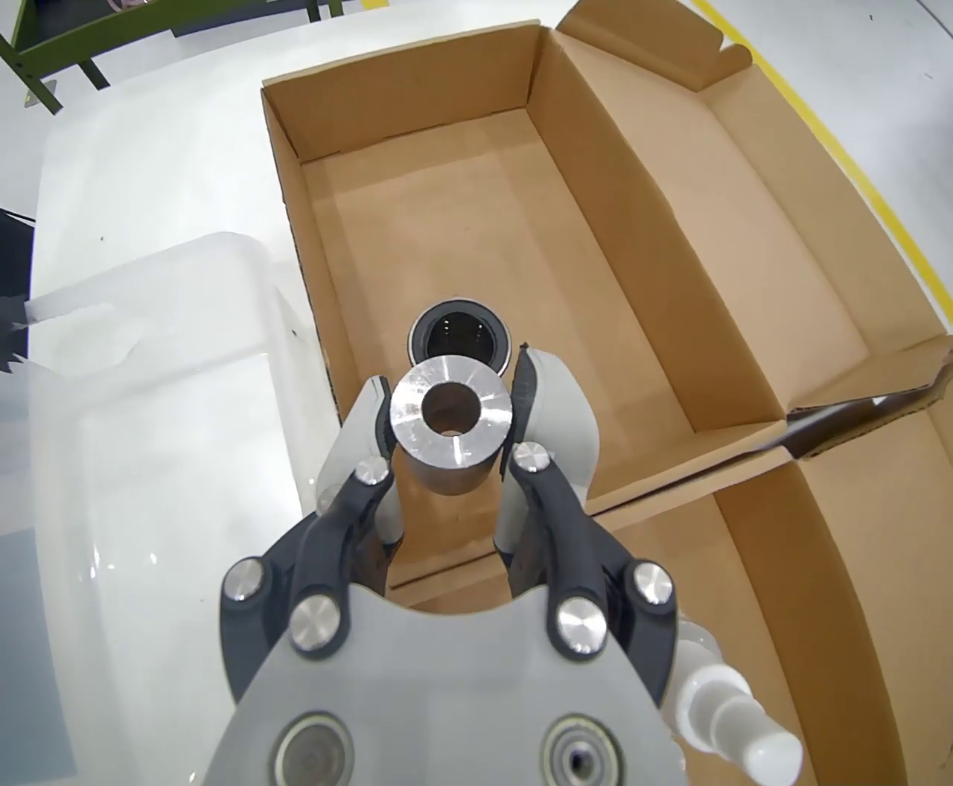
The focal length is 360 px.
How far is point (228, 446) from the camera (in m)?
0.23
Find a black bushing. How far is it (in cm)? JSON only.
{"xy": [461, 337], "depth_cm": 18.1}
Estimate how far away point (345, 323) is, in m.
0.25
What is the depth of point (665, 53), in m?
0.28
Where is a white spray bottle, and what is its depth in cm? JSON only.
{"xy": [732, 713], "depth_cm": 8.6}
